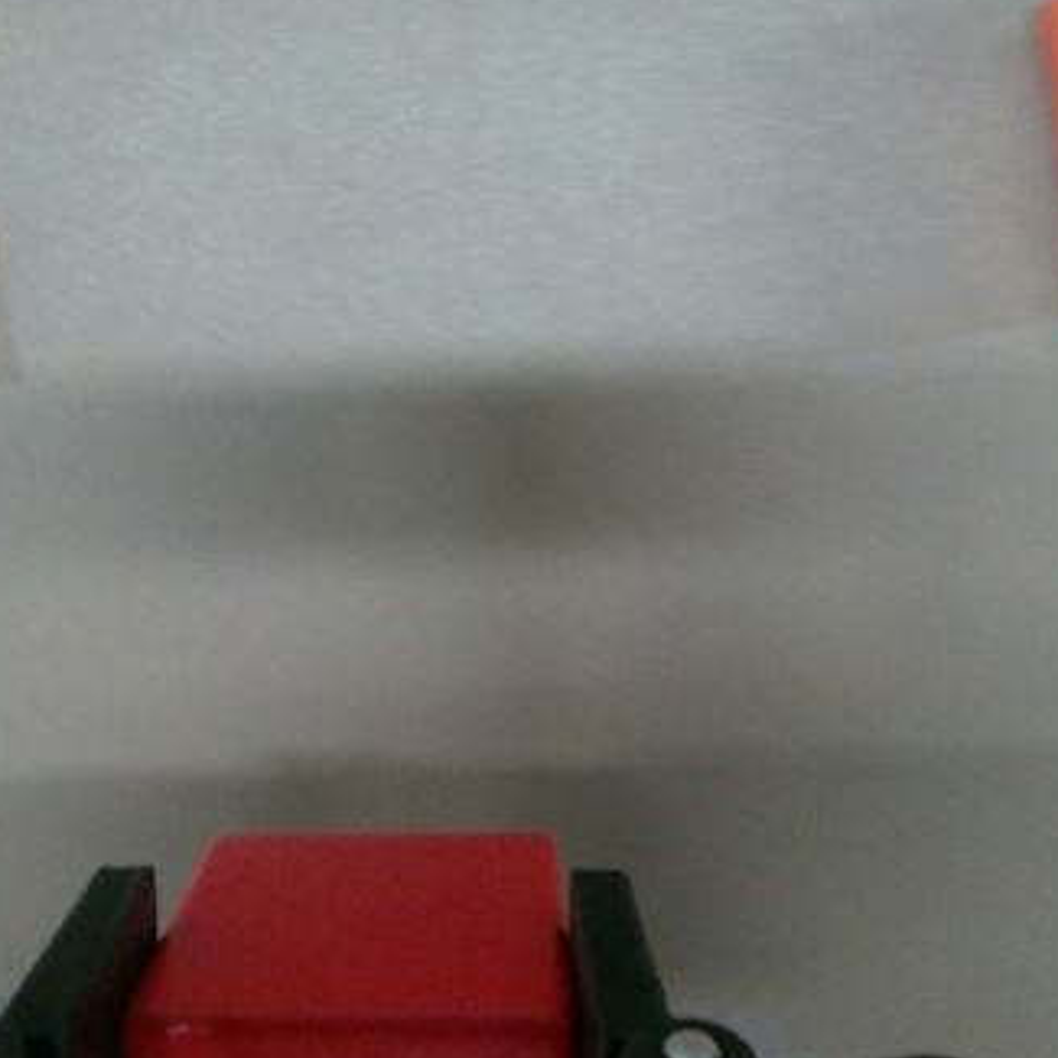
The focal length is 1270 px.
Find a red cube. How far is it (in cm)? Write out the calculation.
Position in the image: (346, 1007)
Edges: (125, 1030), (574, 1030)
Span in the image = 574 − 125 = 449 px
Actual span ≈ 4.7 cm
Depth = focal length × actual span / span in the image = 1270 × 4.7 / 449 = 13.3 cm
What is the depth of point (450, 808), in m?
0.219
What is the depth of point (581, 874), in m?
0.155
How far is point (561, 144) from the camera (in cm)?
20.2
